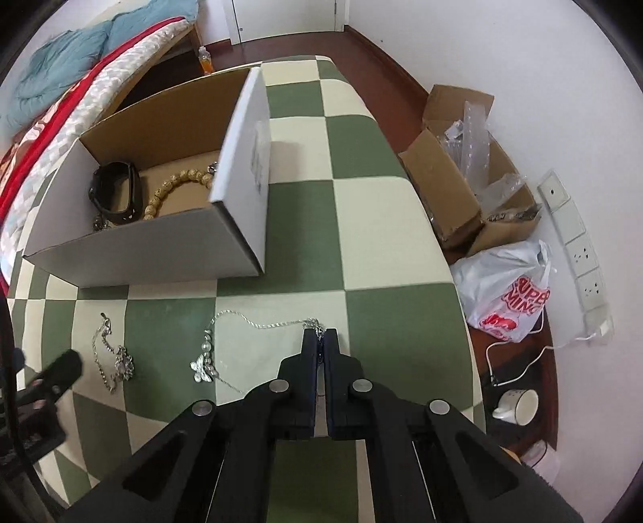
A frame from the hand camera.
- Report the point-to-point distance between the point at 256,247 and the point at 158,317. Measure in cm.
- Roughly 8 centimetres.
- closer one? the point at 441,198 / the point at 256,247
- I'd say the point at 256,247.
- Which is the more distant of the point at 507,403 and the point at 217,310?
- The point at 507,403, it's more distant.
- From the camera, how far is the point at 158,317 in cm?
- Roughly 13 centimetres.
